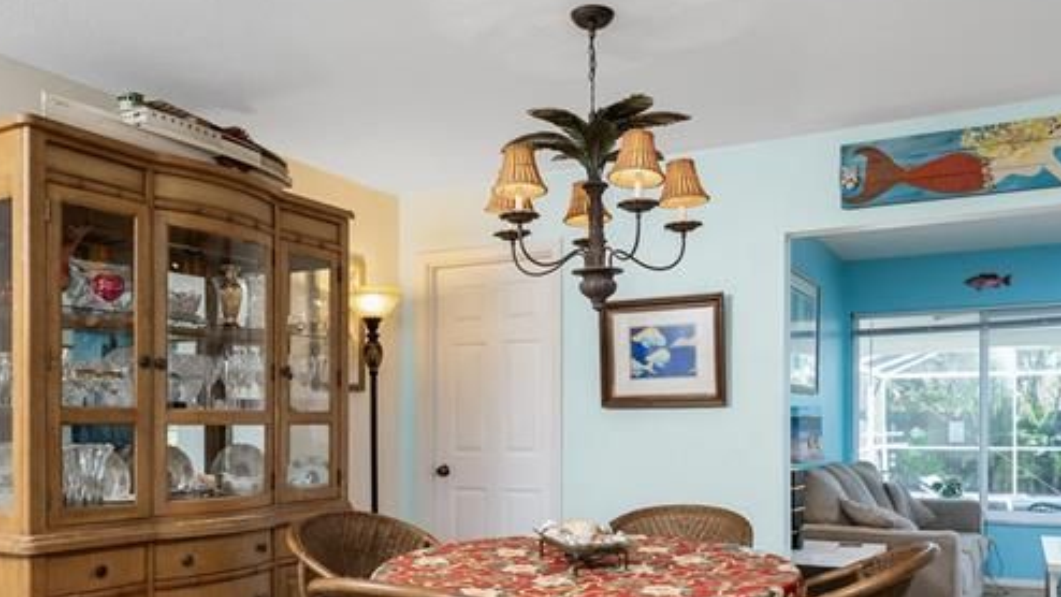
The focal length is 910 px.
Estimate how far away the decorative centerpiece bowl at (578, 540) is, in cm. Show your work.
Endpoints: (536, 539), (631, 547)
True size ≈ 27.2 cm
Apparent size = √((631 - 536)² + (547 - 539)²) = 95 px
Distance = focal length × true size / apparent size = 910 × 27.2 / 95 = 260.5 cm
